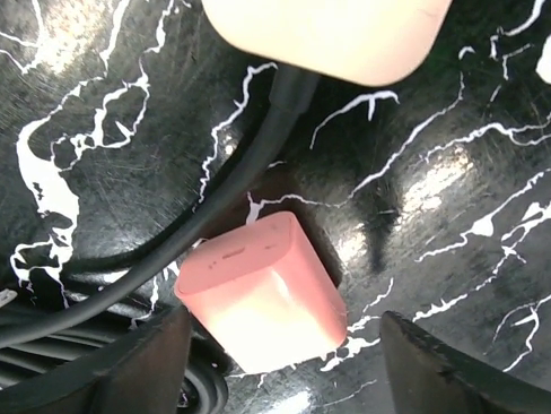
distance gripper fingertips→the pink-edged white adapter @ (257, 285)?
Roughly 0.027 meters.
